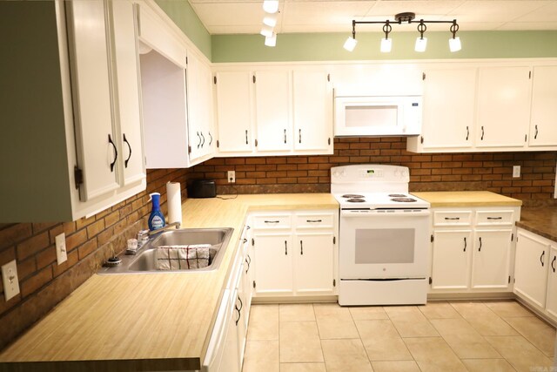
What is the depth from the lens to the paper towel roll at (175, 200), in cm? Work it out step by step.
Opposite edges: (173, 182), (175, 222)
Actual size across the line of sight ≈ 27.3 cm
Size in the image = √((175 − 173)² + (222 − 182)²) = 40 px
Focal length ≈ 400 px
Depth = focal length × actual size / size in the image = 400 × 27.3 / 40 = 273.0 cm
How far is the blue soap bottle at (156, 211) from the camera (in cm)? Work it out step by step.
Opposite edges: (150, 193), (158, 229)
Actual size across the line of sight ≈ 22.8 cm
Size in the image = √((158 − 150)² + (229 − 193)²) = 37 px
Depth = focal length × actual size / size in the image = 400 × 22.8 / 37 = 246.5 cm
